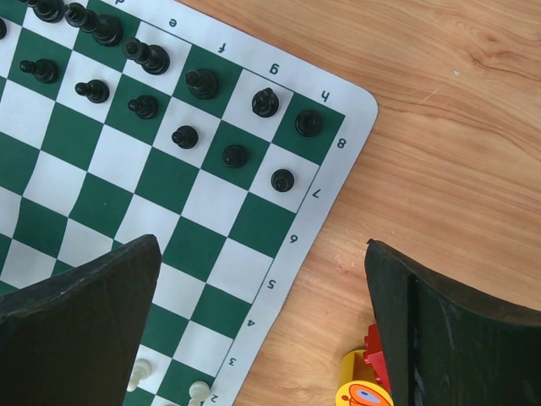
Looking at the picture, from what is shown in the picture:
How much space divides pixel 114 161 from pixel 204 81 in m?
0.089

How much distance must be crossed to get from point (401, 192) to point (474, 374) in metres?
0.193

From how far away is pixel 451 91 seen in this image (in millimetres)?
233

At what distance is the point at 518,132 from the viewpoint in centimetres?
23.4

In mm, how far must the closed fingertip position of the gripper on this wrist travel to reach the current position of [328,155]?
116

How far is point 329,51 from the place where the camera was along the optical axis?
0.766ft

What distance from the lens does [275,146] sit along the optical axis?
0.247 m

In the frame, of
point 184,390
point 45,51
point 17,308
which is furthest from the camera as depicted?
point 184,390

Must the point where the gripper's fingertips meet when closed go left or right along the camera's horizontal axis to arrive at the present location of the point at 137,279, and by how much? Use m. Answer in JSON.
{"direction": "left", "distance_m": 0.042}

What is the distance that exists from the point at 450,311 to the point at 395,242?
0.188 metres

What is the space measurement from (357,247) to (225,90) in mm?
141

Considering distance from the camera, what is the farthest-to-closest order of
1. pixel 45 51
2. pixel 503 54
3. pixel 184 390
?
1. pixel 184 390
2. pixel 45 51
3. pixel 503 54

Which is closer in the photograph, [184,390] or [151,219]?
[151,219]

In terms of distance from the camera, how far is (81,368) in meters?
0.090

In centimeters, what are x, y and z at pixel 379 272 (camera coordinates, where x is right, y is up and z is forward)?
(3.8, -2.4, 12.6)

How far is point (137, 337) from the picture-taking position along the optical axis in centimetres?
12.6

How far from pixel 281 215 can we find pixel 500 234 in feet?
0.499

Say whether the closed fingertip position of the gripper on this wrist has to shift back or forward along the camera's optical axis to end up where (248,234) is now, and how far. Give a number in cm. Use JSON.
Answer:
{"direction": "forward", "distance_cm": 11.1}

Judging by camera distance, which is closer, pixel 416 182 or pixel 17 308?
pixel 17 308

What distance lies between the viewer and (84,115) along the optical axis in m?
0.252

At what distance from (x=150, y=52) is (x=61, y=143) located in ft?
0.317

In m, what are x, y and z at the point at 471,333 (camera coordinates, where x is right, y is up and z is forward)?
(0.037, -0.024, 0.066)

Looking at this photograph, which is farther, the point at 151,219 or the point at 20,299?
the point at 151,219

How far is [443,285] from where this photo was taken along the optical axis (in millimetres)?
91

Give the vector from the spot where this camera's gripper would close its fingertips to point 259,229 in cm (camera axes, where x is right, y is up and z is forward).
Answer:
(-0.4, -0.2, 10.9)

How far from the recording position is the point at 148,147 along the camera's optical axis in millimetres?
253

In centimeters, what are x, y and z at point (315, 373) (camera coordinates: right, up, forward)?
(3.5, -13.2, 28.0)
